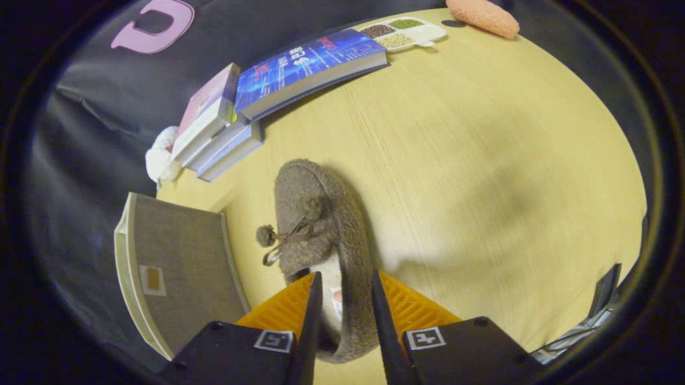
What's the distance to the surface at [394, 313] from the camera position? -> 89 mm
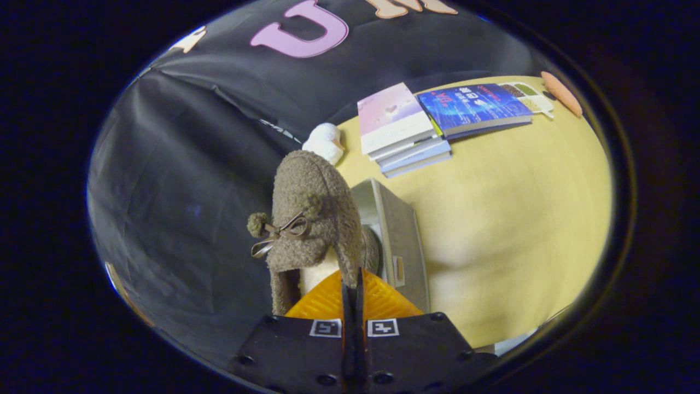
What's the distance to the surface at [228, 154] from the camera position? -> 531 mm
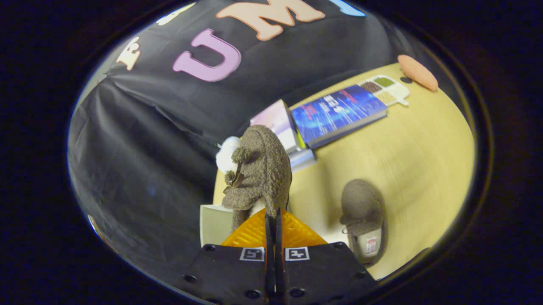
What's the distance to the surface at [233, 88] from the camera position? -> 588 mm
